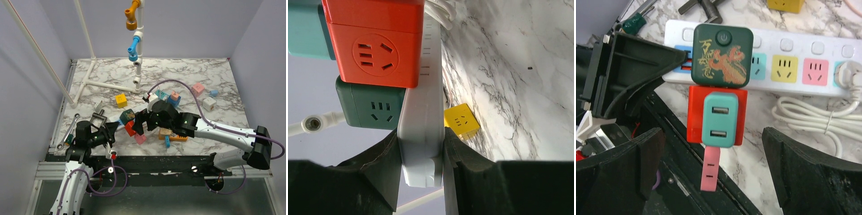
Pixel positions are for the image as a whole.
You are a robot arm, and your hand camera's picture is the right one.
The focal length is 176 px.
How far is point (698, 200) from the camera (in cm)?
35.2
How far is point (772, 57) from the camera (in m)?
0.22
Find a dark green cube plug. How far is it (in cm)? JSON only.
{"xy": [720, 56], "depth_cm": 16.3}
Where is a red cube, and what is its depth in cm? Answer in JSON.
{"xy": [695, 116], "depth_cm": 17.5}
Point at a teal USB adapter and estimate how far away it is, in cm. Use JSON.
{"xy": [720, 118], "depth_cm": 13.3}
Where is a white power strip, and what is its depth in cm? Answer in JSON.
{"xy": [786, 67], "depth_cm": 22.5}
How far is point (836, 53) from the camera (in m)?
0.23
